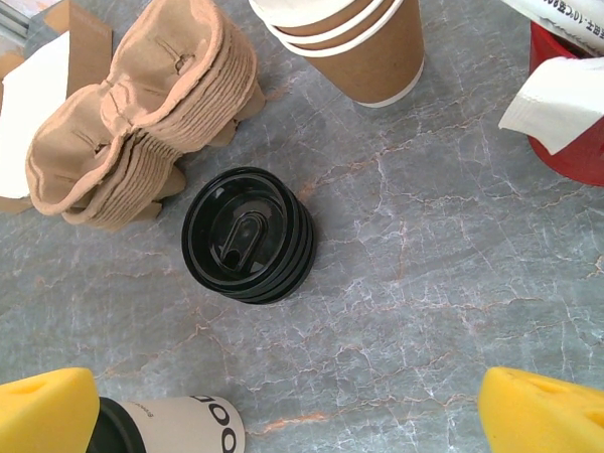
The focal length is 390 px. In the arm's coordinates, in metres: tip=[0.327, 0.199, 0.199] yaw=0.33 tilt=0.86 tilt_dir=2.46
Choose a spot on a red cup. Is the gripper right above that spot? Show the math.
Red cup: pixel (578, 162)
Where the gripper would land: (440, 353)
Gap right in the image ≈ 0.083 m
Gap up in the image ≈ 0.096 m
Image right, in the arm's axes = (cos(yaw), sin(yaw)) = (cos(0.33), sin(0.33)) = (0.946, 0.324)
Image up, in the arm's axes = (-sin(yaw), cos(yaw)) = (-0.324, 0.946)
Move = gap right × image right + gap up × image up = 0.083 × (0.946, 0.324) + 0.096 × (-0.324, 0.946) = (0.047, 0.118) m
New position = tip + move = (0.327, 0.199) + (0.047, 0.118) = (0.374, 0.317) m
Distance to move = √(0.047² + 0.118²) = 0.127 m
Lined up (within 0.02 m)? 0.127 ≥ 0.02, so no
